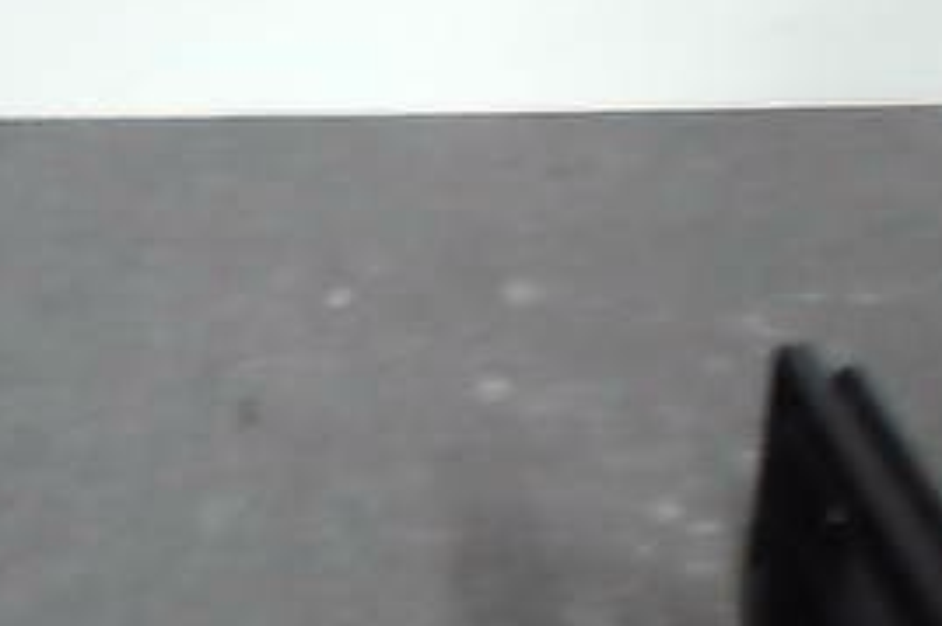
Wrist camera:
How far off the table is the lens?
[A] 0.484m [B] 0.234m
B
